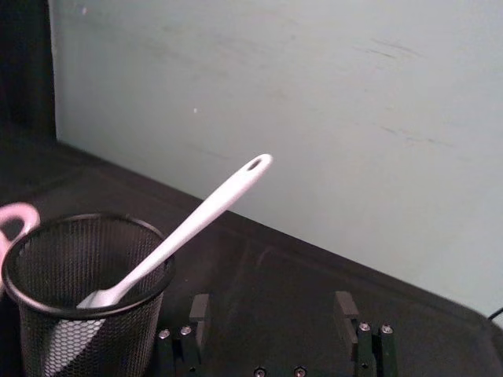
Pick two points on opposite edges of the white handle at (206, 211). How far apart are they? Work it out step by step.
Actual size ≈ 13.2 cm
Edges: (116, 294), (269, 155)
Size in pixels = √((269 - 116)² + (294 - 155)²) = 207 px
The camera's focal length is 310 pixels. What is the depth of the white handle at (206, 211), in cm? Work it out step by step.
Depth = focal length · actual size / size in pixels = 310 · 13.2 / 207 = 19.8 cm
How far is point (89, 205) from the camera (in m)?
0.384
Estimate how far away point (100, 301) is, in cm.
19.9
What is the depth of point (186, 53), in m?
0.702
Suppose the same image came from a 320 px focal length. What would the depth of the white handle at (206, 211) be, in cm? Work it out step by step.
Depth = focal length · actual size / size in pixels = 320 · 13.2 / 207 = 20.4 cm
